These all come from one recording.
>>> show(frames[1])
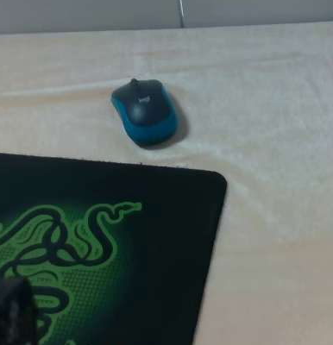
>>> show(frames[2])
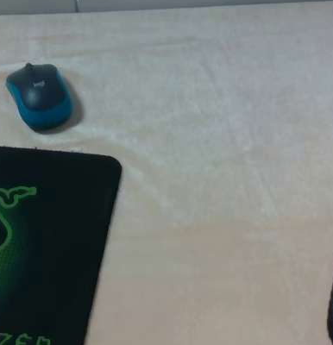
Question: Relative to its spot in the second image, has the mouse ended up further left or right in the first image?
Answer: right

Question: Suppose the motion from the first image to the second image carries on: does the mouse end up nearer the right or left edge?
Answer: left

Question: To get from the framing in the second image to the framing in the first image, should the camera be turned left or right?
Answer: left

